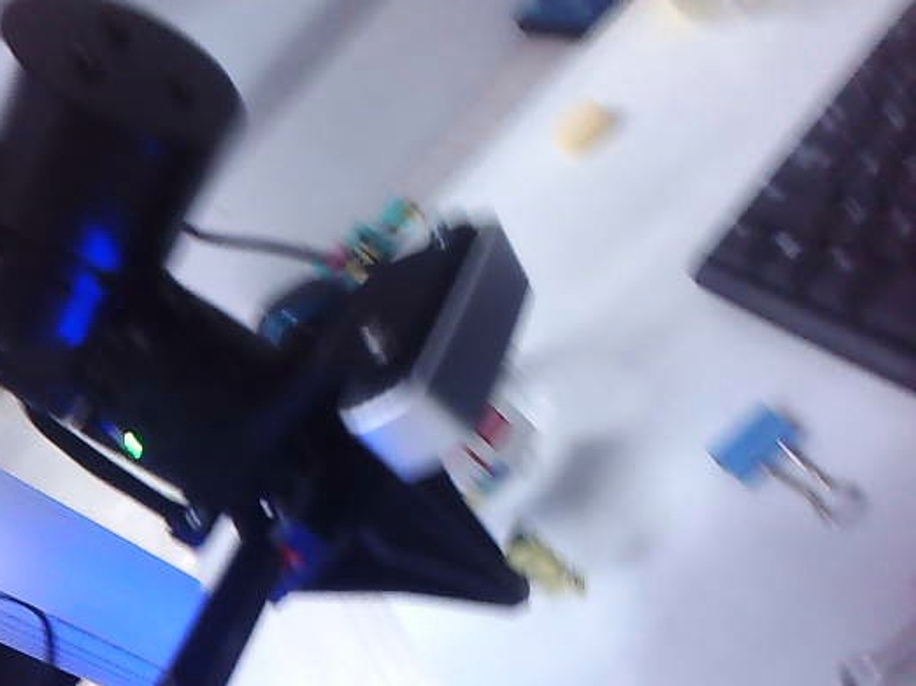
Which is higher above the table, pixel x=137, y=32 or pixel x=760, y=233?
Pixel x=137, y=32

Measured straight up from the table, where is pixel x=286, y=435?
Approx. 5.5 inches

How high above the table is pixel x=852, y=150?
Approx. 1.1 inches

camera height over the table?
Approx. 9.8 inches

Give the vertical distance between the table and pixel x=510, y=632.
Approx. 0.0 inches

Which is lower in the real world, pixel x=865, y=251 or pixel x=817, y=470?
Pixel x=817, y=470

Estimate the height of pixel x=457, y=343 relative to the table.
Approx. 6.0 inches

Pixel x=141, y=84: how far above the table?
Approx. 8.9 inches

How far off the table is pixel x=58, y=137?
Approx. 9.2 inches

